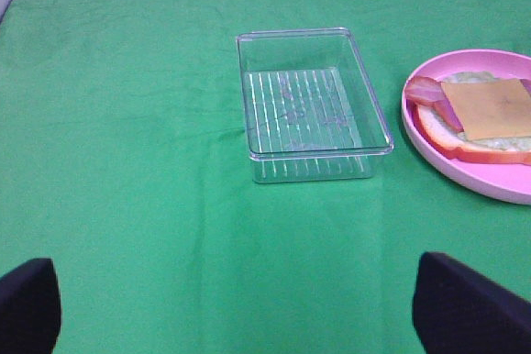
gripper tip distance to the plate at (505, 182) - 41 centimeters
